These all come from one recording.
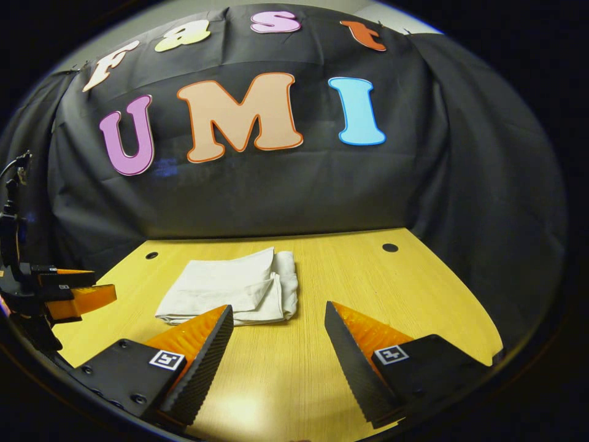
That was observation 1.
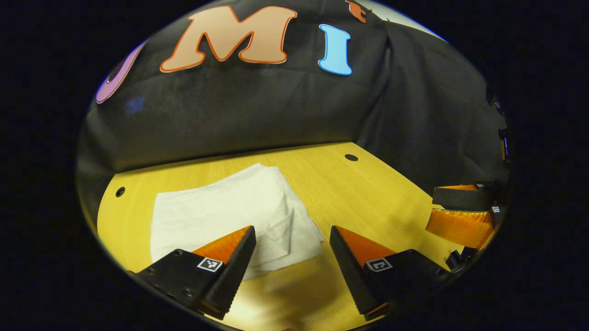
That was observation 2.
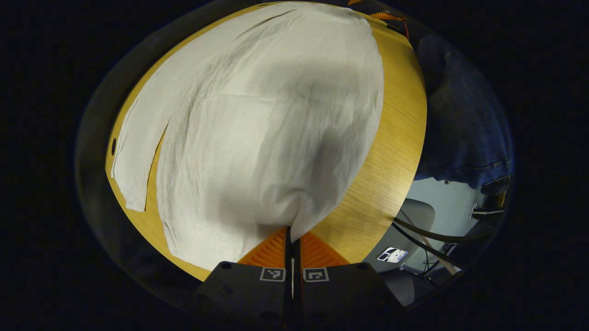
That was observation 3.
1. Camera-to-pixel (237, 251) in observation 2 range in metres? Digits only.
0.091
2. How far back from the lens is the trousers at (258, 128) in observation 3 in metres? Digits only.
0.127
